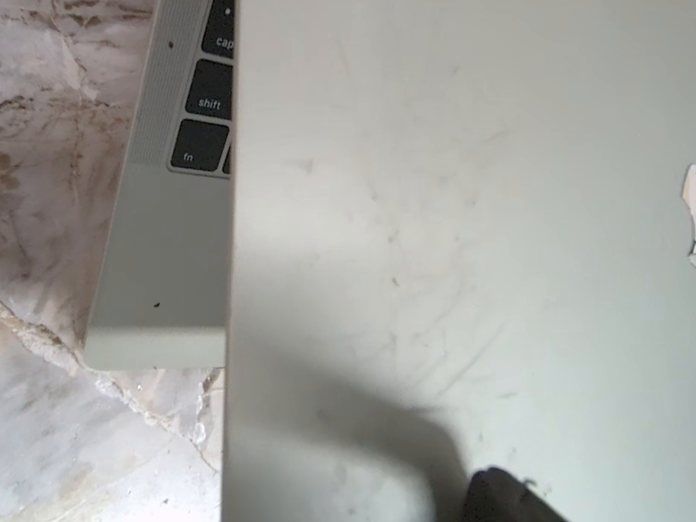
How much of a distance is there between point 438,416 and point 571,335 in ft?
0.142

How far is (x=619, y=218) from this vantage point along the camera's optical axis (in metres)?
0.146

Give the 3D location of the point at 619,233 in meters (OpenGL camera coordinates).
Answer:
(0.063, 0.007, -0.145)

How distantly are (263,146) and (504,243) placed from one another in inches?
2.32

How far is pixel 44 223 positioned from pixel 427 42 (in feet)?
0.554

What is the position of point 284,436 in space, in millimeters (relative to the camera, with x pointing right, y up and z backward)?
(-11, -26, -84)

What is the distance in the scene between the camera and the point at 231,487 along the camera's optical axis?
8.0cm

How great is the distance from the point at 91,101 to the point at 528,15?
6.88 inches

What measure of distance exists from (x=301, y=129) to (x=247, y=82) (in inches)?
0.49

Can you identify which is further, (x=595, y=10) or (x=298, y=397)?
(x=595, y=10)

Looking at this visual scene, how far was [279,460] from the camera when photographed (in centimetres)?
8.4

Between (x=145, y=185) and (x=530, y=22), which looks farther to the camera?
(x=145, y=185)

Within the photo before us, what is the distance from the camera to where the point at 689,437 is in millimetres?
156

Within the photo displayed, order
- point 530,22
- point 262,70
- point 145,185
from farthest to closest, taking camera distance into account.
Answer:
point 145,185
point 530,22
point 262,70

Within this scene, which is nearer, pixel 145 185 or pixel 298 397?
pixel 298 397

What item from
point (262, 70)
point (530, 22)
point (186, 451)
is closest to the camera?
point (262, 70)

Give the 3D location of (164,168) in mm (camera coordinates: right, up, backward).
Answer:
(-60, 28, -155)

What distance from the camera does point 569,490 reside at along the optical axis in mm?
123

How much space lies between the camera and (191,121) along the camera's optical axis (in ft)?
0.489

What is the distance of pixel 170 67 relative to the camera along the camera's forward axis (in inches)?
5.37

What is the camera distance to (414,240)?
0.103 meters

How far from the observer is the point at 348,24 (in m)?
0.096

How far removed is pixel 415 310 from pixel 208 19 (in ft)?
0.307
